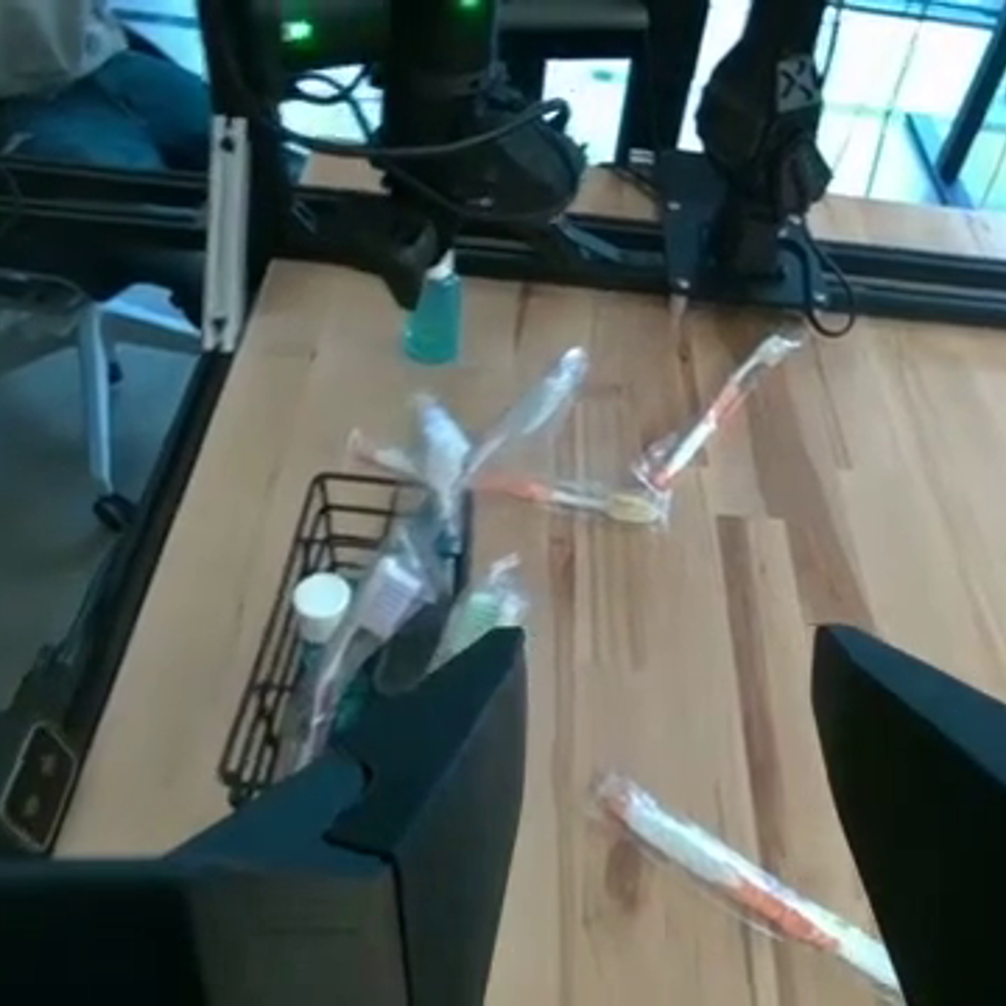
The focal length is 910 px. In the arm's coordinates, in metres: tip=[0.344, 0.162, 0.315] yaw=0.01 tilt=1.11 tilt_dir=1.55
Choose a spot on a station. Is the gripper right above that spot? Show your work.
Station: pixel (353, 630)
Spot straight below the gripper: below the picture
Error right in the picture ~ -0.080 m
Error up in the picture ~ 0.110 m
Picture right, in the arm's axes = (cos(yaw), sin(yaw)) = (cos(0.01), sin(0.01)) = (1.000, 0.010)
Picture up, in the arm's axes = (-sin(yaw), cos(yaw)) = (-0.010, 1.000)
Move = error right * picture right + error up * picture up = -0.080 * (1.000, 0.010) + 0.110 * (-0.010, 1.000) = (-0.081, 0.109) m
Goal = tip + move = (0.344, 0.162) + (-0.081, 0.109) = (0.263, 0.271) m
Length of the move = sqrt((-0.081)**2 + 0.109**2) = 0.136 m
Lined up (within 0.02 m)? 0.136 >= 0.02, so no
